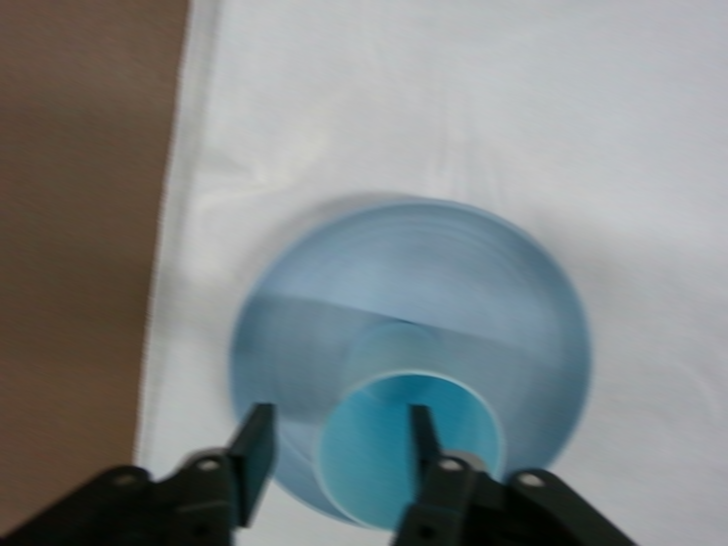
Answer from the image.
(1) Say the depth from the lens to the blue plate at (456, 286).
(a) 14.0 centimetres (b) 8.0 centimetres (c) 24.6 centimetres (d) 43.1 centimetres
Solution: (c) 24.6 centimetres
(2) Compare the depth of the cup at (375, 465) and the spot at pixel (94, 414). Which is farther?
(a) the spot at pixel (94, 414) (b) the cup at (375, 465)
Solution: (a) the spot at pixel (94, 414)
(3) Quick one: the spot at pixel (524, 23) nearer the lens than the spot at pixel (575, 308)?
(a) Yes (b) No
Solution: (a) Yes
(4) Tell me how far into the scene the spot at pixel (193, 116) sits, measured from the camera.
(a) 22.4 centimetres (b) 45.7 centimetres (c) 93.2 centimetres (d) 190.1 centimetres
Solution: (a) 22.4 centimetres
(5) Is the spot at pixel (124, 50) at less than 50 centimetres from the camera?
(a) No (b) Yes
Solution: (b) Yes
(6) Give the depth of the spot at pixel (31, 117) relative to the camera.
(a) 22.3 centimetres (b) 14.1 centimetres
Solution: (a) 22.3 centimetres
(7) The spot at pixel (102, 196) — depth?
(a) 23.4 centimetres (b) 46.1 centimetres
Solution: (a) 23.4 centimetres
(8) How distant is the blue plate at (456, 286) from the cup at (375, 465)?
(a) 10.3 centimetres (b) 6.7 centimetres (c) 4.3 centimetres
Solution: (a) 10.3 centimetres
